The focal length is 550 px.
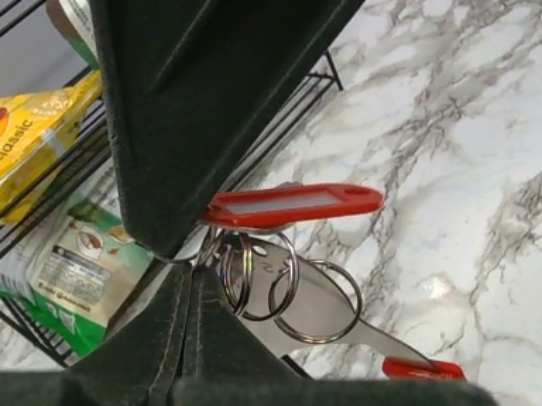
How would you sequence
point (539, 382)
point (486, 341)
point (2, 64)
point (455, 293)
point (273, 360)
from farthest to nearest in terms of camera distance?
point (2, 64) > point (455, 293) > point (486, 341) > point (539, 382) > point (273, 360)

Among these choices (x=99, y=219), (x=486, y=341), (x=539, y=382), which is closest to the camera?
(x=539, y=382)

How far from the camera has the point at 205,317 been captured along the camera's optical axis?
0.343 feet

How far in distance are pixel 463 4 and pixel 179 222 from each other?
0.65 meters

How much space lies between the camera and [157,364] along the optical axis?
0.08 m

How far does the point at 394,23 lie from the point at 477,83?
178mm

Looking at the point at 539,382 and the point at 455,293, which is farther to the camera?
the point at 455,293

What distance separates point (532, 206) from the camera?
17.77 inches

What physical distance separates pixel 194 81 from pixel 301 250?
0.40m

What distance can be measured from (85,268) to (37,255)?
52 millimetres

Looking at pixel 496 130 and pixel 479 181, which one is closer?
pixel 479 181

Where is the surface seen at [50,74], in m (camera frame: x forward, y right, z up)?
(0.645, -0.266, 0.156)

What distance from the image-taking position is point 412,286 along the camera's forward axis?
44.1cm

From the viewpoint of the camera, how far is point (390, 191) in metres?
0.52

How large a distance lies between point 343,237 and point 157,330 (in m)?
0.41

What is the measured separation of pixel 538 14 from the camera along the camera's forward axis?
61.3 centimetres

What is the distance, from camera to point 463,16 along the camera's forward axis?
0.66 m

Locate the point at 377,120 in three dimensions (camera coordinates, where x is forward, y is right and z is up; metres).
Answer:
(0.593, 0.110, 0.086)

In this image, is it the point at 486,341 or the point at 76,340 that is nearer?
the point at 486,341

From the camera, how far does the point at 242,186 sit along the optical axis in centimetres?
59.8

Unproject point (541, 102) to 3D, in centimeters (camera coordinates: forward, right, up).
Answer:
(52.4, 24.4, 9.1)

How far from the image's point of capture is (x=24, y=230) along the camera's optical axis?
0.44 metres

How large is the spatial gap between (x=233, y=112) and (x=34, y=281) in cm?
42.8
